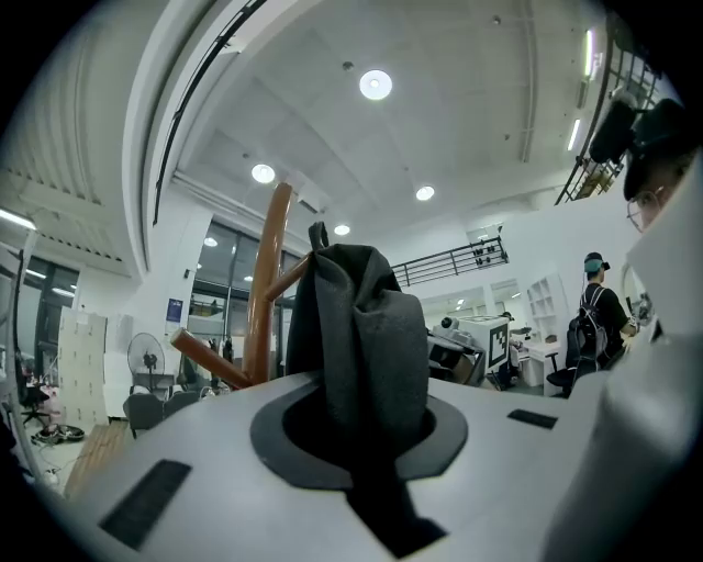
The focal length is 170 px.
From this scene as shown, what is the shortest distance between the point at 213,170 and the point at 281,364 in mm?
5911

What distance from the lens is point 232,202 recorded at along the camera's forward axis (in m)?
3.40

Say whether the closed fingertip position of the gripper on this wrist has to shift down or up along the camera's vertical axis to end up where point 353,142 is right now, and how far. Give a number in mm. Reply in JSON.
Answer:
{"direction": "up", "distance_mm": 3752}

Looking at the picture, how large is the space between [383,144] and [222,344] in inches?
245.74

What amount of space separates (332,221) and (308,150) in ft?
8.92

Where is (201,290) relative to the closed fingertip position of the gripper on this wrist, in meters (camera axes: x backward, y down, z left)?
(-3.019, 0.106, 3.522)

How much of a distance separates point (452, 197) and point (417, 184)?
1427 mm

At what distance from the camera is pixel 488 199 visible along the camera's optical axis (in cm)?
471.4

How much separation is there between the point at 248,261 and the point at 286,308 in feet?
6.15

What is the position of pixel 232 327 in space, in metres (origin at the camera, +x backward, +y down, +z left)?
(-3.595, 1.112, 2.992)

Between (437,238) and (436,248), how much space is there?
0.38m

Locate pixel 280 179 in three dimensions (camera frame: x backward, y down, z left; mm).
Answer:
(-4158, -3026, 2053)

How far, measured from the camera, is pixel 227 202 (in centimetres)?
337.2

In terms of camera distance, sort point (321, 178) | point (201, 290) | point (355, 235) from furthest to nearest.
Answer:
point (355, 235) → point (321, 178) → point (201, 290)

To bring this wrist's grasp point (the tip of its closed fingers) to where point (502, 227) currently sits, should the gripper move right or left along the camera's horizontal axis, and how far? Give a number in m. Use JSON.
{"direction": "right", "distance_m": 4.131}

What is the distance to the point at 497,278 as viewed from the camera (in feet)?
12.41

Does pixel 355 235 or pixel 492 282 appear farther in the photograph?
pixel 355 235

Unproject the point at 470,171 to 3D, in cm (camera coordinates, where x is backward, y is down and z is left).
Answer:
(-405.3, -358.1, -380.3)

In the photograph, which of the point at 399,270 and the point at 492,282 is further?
the point at 399,270

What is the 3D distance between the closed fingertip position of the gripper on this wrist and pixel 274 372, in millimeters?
5324

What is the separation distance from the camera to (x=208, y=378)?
2.44m

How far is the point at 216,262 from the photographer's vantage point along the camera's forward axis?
11.805ft

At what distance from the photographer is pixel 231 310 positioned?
3.66 meters

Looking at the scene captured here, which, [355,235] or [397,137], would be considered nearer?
[397,137]

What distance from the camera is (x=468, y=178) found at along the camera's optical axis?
4.26m

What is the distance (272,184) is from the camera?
388.5 centimetres

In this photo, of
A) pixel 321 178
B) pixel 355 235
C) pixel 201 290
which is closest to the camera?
pixel 201 290
